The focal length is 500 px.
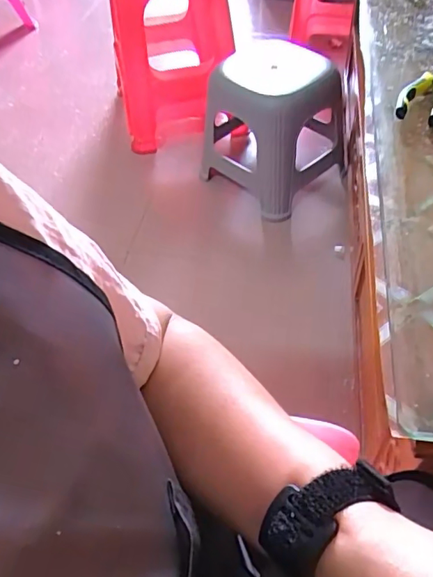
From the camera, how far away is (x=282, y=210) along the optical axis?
1189 mm

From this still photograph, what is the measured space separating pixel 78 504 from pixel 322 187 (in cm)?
117.6

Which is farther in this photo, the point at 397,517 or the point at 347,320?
the point at 347,320

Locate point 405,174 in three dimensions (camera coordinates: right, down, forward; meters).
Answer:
(0.192, -0.116, 0.499)

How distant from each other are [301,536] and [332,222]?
3.294 feet

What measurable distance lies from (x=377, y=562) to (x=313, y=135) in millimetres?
1197

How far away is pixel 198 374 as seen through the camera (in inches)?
12.40

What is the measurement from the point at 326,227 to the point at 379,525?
100.6 centimetres

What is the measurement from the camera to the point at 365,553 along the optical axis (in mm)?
202

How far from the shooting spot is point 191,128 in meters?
1.32

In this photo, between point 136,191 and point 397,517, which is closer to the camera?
point 397,517

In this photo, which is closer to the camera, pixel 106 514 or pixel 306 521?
pixel 106 514

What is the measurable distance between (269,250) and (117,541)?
1.11m

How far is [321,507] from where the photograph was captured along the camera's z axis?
0.22 m

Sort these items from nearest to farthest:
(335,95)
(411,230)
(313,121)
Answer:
(411,230)
(335,95)
(313,121)

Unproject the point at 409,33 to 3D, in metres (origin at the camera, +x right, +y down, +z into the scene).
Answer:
(0.269, -0.356, 0.679)

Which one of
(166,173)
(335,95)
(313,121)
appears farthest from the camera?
(166,173)

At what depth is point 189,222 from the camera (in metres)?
1.43

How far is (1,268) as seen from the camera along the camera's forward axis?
0.632 feet

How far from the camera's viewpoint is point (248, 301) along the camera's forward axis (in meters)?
1.36

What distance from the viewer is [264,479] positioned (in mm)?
258

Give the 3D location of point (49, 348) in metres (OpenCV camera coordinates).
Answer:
(-0.064, 0.023, 0.197)

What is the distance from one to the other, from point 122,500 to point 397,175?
16.54 inches
